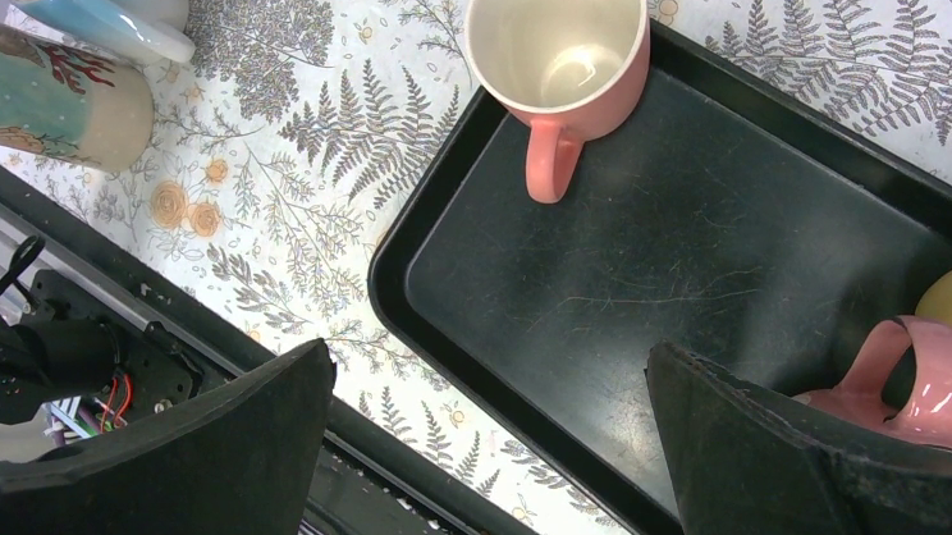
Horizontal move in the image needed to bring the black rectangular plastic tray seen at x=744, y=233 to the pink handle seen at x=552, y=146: left.
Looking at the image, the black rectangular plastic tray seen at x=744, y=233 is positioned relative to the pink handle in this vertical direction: down.
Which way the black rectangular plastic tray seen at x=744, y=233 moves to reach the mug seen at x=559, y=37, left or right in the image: left.
